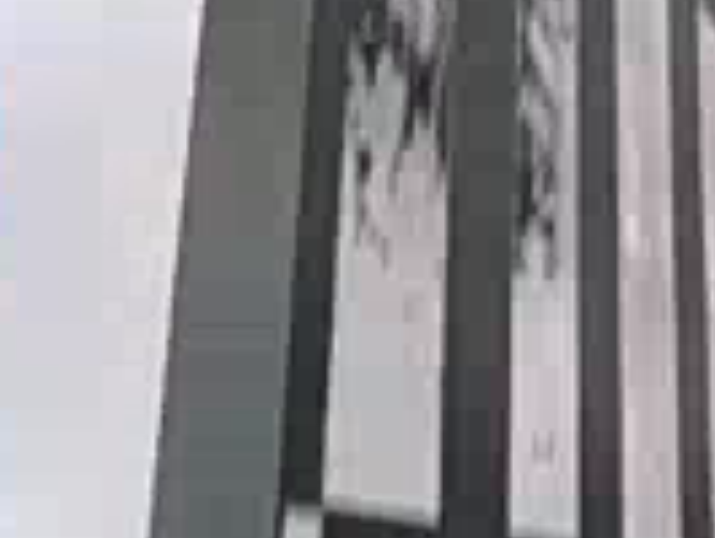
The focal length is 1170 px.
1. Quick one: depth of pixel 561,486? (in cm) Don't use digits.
two hundred eighty-four centimetres
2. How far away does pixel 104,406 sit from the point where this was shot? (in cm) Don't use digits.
fifty-four centimetres
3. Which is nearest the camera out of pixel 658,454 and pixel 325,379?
pixel 325,379
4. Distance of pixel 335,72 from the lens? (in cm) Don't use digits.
two hundred eighteen centimetres
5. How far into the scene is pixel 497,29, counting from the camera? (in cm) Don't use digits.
two hundred eighty-three centimetres
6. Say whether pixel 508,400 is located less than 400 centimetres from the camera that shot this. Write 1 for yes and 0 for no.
1
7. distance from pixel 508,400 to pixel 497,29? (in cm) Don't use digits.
ninety centimetres
